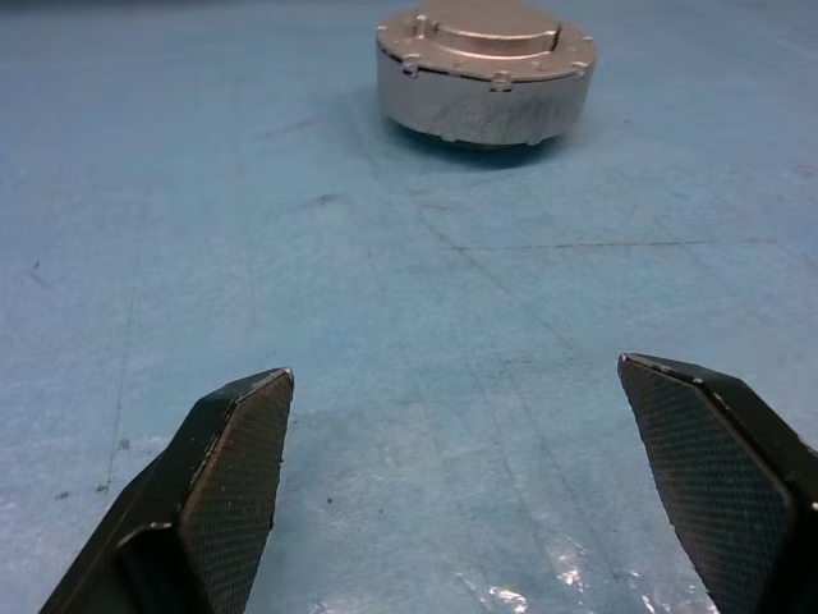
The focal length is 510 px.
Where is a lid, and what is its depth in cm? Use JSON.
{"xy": [490, 30], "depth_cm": 20.1}
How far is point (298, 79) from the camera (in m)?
0.258
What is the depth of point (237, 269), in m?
0.174
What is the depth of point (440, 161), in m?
0.219
